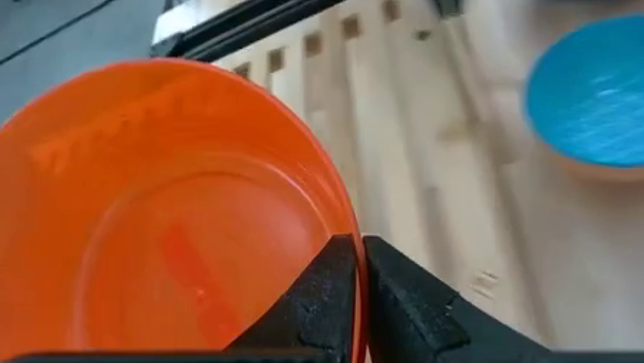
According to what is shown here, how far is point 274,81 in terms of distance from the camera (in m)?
0.294

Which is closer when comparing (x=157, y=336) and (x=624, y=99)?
(x=157, y=336)

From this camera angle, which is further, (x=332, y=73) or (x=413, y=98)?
(x=332, y=73)

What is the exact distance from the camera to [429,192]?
0.676 ft

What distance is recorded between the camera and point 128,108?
0.145 meters

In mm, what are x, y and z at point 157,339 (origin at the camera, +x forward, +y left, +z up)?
(149, 53, -51)

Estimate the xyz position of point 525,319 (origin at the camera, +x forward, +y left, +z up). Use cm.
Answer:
(31.8, -13.8, -9.3)

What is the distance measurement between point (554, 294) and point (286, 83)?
0.747ft

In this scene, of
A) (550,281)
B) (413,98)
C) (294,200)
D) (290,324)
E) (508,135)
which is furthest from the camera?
(508,135)

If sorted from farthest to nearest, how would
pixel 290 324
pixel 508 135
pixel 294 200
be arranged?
pixel 508 135 → pixel 294 200 → pixel 290 324

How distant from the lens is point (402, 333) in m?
0.072

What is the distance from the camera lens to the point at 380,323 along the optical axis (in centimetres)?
8.4

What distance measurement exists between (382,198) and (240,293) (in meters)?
0.093

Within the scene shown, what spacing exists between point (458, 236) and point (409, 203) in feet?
0.088

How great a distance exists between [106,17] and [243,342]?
3.348 meters

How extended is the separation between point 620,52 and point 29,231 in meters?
0.376

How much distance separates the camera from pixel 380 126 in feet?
0.771

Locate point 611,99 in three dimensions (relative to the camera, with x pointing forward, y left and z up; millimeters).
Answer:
(337, -210, 60)

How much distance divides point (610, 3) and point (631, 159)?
0.175 metres

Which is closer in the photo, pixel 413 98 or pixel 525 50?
pixel 413 98

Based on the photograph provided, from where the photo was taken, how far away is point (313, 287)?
77 mm

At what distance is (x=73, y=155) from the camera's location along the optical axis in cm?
15.2

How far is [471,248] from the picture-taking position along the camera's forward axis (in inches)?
7.36
